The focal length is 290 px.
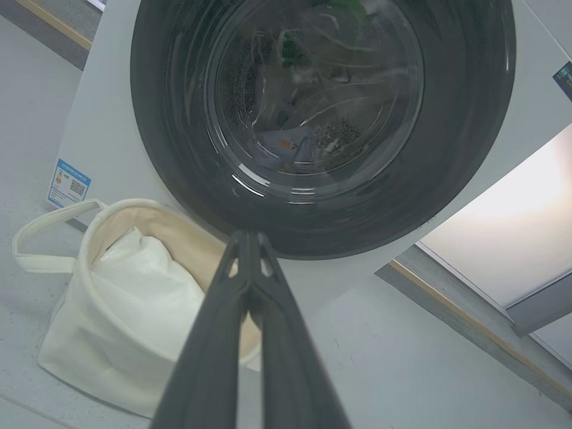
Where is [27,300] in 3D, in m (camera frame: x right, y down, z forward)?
(-0.435, 0.146, 0.446)

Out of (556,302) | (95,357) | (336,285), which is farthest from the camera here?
(556,302)

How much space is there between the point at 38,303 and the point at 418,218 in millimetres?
631

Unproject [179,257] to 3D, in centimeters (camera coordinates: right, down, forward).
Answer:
(-20.8, 8.5, 55.7)

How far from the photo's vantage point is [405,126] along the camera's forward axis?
0.424 m

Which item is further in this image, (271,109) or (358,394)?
(358,394)

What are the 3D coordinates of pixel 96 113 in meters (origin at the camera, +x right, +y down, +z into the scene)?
(-0.306, -0.163, 0.436)

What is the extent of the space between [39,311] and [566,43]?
83.5cm

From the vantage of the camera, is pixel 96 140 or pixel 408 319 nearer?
pixel 96 140

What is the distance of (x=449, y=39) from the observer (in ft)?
1.139

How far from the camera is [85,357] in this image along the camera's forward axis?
34.7 centimetres

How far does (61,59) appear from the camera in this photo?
3.214ft

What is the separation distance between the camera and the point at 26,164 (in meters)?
0.616

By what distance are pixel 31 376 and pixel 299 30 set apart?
62.8 centimetres

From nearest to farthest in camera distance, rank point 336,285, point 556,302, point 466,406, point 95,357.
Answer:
point 95,357 < point 336,285 < point 466,406 < point 556,302

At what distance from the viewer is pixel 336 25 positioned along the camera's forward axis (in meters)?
0.379

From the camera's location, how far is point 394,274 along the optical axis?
138.1cm

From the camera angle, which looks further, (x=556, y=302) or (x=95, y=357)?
(x=556, y=302)

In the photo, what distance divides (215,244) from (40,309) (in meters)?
0.314

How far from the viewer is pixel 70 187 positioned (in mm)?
526

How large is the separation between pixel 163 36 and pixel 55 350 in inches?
17.24

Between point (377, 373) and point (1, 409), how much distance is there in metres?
0.879

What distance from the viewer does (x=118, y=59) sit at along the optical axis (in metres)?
0.386
